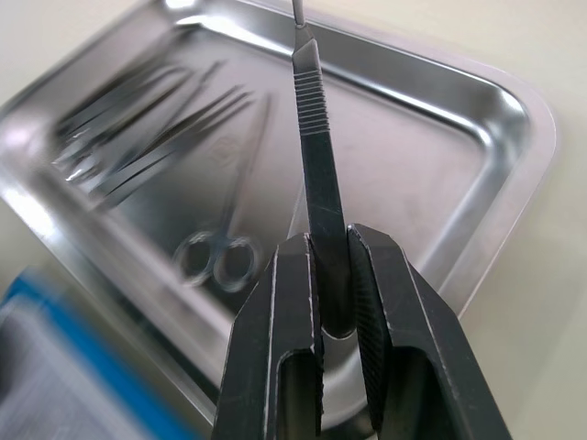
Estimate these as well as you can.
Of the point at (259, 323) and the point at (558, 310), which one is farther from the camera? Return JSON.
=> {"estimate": "point at (558, 310)"}
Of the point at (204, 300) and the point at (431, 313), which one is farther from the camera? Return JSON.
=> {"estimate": "point at (204, 300)"}
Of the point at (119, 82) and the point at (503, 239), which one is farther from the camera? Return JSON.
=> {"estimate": "point at (119, 82)"}
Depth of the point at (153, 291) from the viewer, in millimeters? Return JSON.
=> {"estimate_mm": 178}
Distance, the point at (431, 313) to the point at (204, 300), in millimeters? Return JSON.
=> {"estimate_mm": 130}
